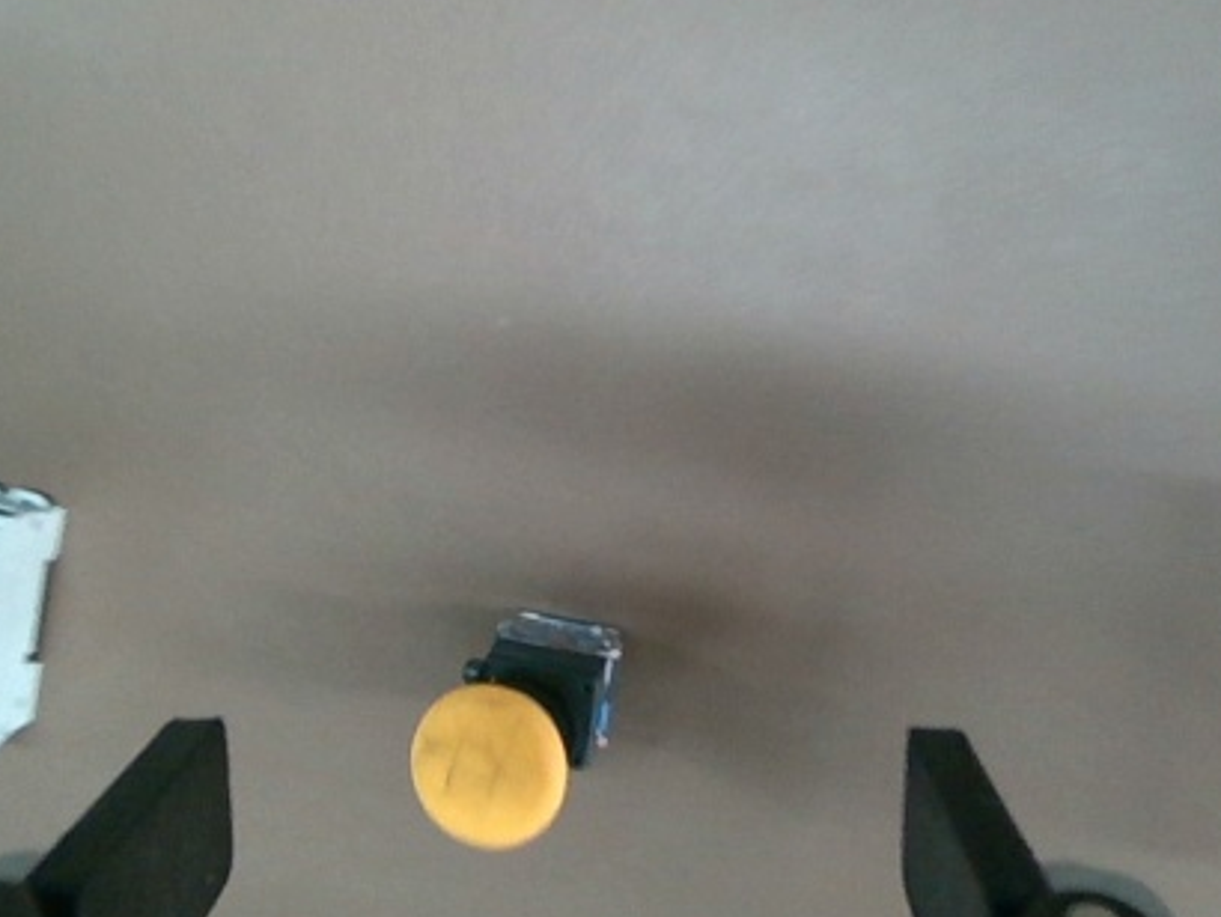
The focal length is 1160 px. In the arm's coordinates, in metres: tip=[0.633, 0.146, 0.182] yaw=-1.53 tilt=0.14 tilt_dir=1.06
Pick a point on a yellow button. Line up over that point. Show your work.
Yellow button: pixel (489, 751)
Going straight down, the gripper lands at: (682, 509)
Offset right in the image ≈ -0.040 m
Offset up in the image ≈ -0.042 m
Image right, in the arm's axes = (cos(yaw), sin(yaw)) = (cos(-1.53), sin(-1.53)) = (0.041, -0.999)
Image up, in the arm's axes = (-sin(yaw), cos(yaw)) = (0.999, 0.041)
Move = offset right * image right + offset up * image up = -0.040 * (0.041, -0.999) + (-0.042) * (0.999, 0.041) = (-0.044, 0.038) m
New position = tip + move = (0.633, 0.146) + (-0.044, 0.038) = (0.589, 0.184) m
Length of the move = sqrt((-0.044)^2 + 0.038^2) = 0.058 m
Already lined up (within 0.02 m)? 0.058 >= 0.02, so no
